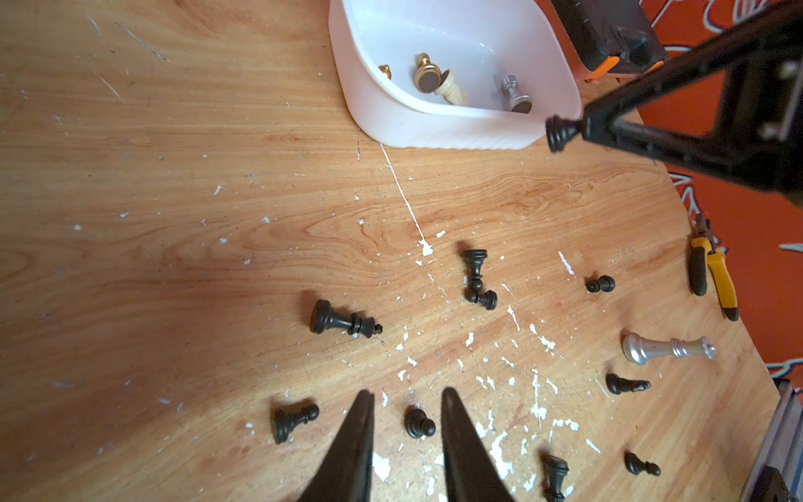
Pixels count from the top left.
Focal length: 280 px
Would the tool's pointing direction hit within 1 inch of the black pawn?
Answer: No.
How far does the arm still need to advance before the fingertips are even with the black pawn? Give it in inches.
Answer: 1.9 inches forward.
